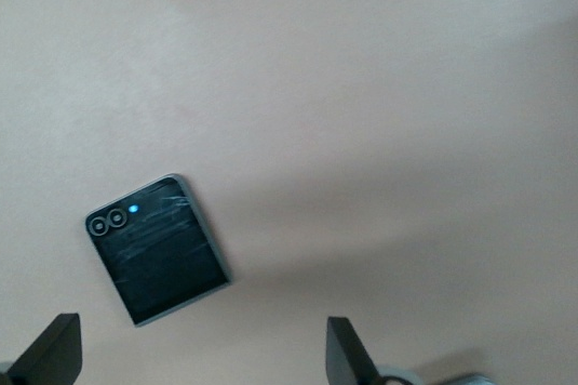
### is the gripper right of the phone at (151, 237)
Yes.

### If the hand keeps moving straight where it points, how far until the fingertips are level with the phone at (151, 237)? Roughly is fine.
13 centimetres.

